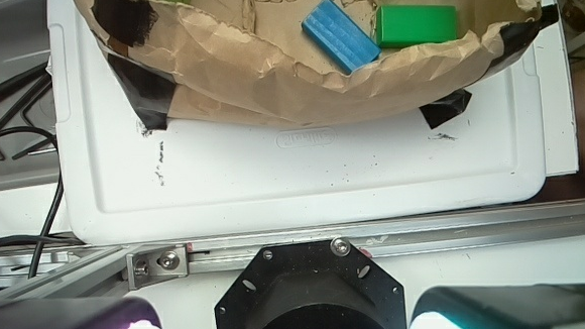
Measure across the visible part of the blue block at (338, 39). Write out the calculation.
Actual span ≈ 3.5 cm
Edge pixels: (325, 53), (355, 23)
Apparent span = √((355 - 325)² + (53 - 23)²) = 42 px
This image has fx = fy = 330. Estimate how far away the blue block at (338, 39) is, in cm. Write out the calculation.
Depth = focal length × actual span / apparent span = 330 × 3.5 / 42 = 27.5 cm
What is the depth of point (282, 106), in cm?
18.5
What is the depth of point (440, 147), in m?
0.28
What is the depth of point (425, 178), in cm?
28.4
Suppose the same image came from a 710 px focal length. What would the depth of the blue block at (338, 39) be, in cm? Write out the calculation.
Depth = focal length × actual span / apparent span = 710 × 3.5 / 42 = 59.2 cm
